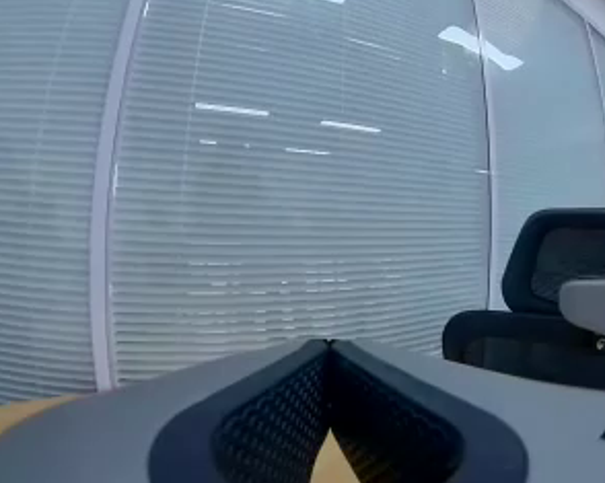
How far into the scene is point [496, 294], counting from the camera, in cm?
about 96.5 centimeters
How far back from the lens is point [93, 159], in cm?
about 61.7 centimeters
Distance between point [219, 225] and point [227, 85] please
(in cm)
about 33.7 centimeters
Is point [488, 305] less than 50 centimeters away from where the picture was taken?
no
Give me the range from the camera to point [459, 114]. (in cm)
about 86.9 centimeters
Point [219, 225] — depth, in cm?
about 71.2 centimeters
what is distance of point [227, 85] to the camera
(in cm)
about 68.3 centimeters
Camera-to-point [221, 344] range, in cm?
about 73.4 centimeters
